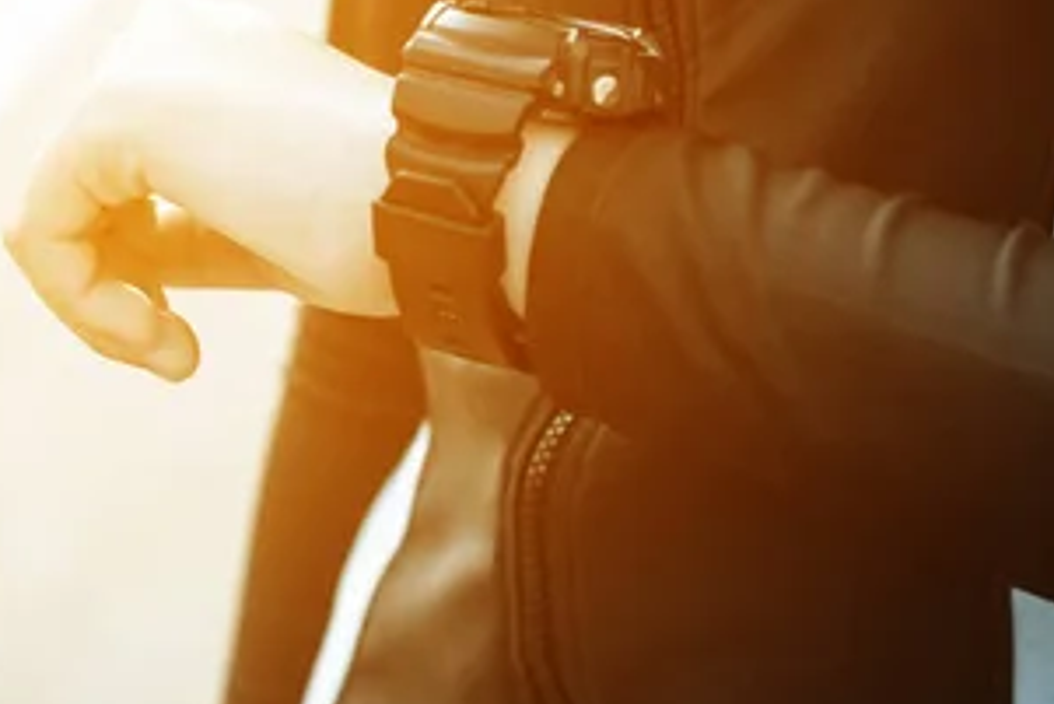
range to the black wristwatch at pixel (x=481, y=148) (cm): 62.9
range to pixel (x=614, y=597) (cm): 69.6
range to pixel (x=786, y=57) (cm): 66.0
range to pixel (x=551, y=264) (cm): 61.6
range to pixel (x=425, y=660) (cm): 75.0
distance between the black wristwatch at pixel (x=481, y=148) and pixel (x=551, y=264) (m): 0.028
